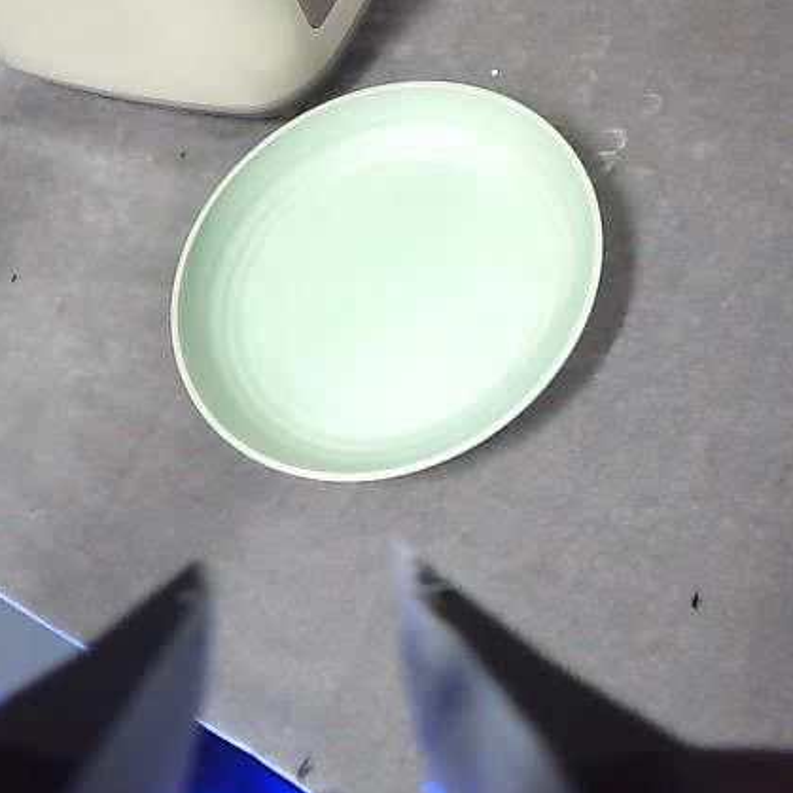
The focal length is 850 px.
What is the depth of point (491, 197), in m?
0.386
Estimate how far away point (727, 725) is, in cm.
29.3
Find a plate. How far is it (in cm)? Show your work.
Position in the image: (390, 277)
Edges: (226, 441), (546, 122)
Size in pixels = sqrt((546 - 226)^2 + (441 - 122)^2) = 452 px
Physical size ≈ 19.7 cm
Depth = focal length * physical size / size in pixels = 850 * 19.7 / 452 = 37.0 cm
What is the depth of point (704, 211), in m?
0.358
